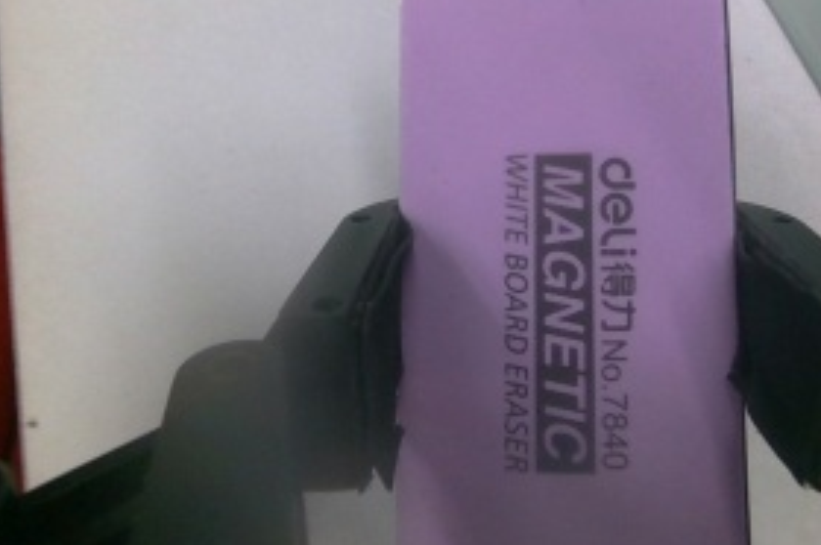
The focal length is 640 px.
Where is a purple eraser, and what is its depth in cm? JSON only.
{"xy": [573, 420], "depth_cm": 8.0}
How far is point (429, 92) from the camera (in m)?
0.091
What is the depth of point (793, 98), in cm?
15.6
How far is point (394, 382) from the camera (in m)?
0.081
